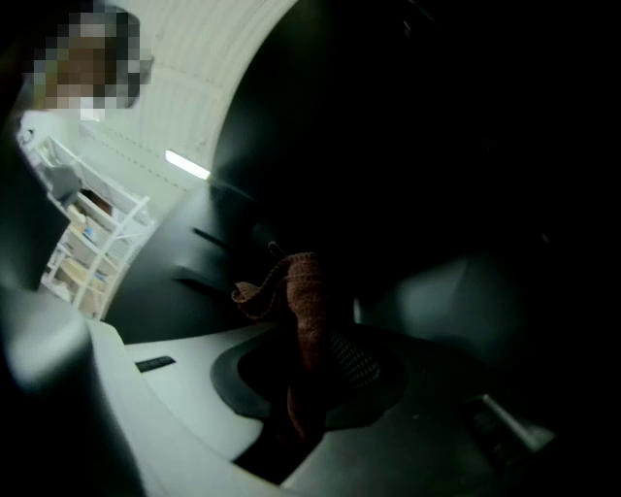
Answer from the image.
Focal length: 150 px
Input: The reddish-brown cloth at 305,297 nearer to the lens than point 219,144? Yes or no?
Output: yes
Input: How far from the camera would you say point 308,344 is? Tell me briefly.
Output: The camera is separated from point 308,344 by 8.8 cm.
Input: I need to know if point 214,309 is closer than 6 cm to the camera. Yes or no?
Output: no
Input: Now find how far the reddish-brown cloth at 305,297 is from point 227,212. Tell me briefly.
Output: The Euclidean distance from point 227,212 to the reddish-brown cloth at 305,297 measures 16.5 cm.
